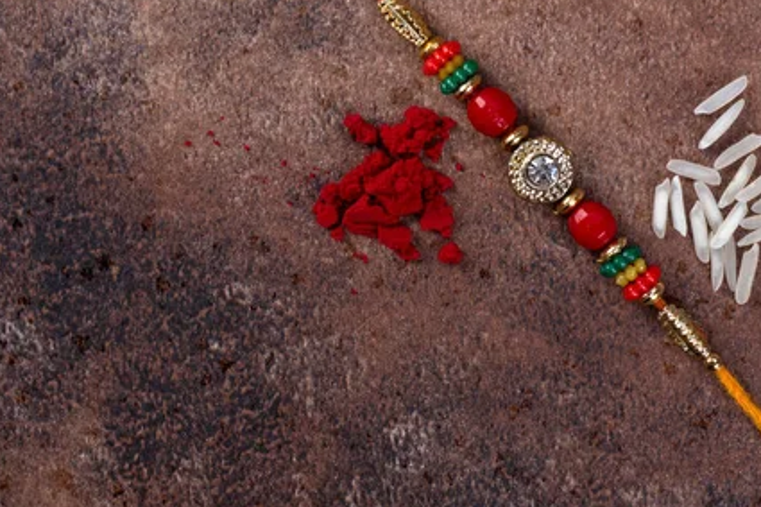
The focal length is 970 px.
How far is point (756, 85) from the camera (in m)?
0.140
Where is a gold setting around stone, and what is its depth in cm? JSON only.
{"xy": [527, 163], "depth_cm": 13.6}
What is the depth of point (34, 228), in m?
0.140
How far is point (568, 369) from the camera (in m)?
0.141
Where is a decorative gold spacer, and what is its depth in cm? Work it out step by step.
Position in the image: (686, 334)
Edges: (663, 307), (715, 368)
Span in pixels = sqrt((715 - 663)^2 + (368 - 307)^2) = 80 px
Real span ≈ 1.1 cm
Distance = focal length * real span / span in pixels = 970 * 1.1 / 80 = 13.3 cm
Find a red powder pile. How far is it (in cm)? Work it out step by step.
Position in the image: (393, 185)
Edges: (375, 237), (421, 108)
Span in pixels = sqrt((421 - 375)^2 + (237 - 108)^2) = 137 px
Real span ≈ 1.9 cm
Distance = focal length * real span / span in pixels = 970 * 1.9 / 137 = 13.5 cm
